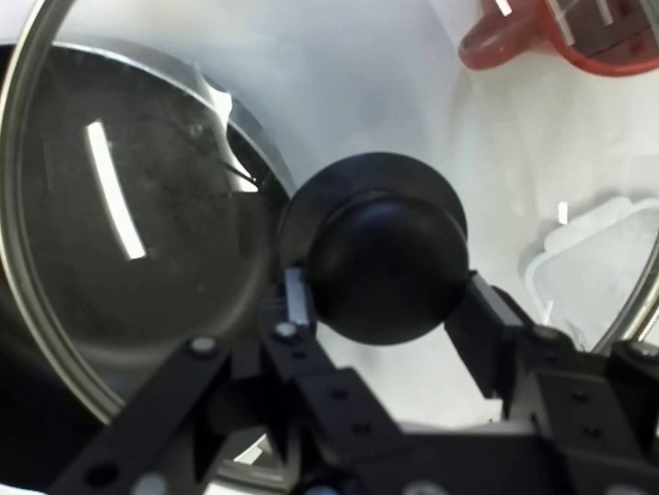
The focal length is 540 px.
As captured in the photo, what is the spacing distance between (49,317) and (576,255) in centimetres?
32.2

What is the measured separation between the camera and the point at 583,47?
245 millimetres

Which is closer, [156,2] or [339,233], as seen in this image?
[339,233]

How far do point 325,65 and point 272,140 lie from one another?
5.4 centimetres

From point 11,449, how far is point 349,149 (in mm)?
270

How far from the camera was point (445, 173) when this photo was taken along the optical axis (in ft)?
1.14

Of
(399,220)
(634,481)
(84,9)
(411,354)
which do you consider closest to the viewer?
(634,481)

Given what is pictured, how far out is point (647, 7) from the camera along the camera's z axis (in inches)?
7.18

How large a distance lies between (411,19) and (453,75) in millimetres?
41

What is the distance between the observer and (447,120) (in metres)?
0.33

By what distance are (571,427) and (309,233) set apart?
0.259ft

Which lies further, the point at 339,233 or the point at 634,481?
the point at 339,233

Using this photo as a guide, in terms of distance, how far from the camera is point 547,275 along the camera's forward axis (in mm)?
375

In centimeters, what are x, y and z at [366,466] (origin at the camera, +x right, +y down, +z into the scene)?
(0.5, 3.2, 7.9)

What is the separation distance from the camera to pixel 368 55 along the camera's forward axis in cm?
31.3

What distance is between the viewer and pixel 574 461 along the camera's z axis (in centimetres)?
8.2

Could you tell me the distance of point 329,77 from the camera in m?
0.32

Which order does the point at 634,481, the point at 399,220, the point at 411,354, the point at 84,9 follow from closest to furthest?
the point at 634,481 → the point at 399,220 → the point at 84,9 → the point at 411,354

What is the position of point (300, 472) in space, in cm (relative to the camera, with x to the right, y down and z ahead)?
(-0.6, 4.4, 10.5)

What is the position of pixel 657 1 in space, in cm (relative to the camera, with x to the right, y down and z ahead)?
(10.3, -7.8, 17.9)

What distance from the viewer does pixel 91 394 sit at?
198mm

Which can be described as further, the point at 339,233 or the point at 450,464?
the point at 339,233
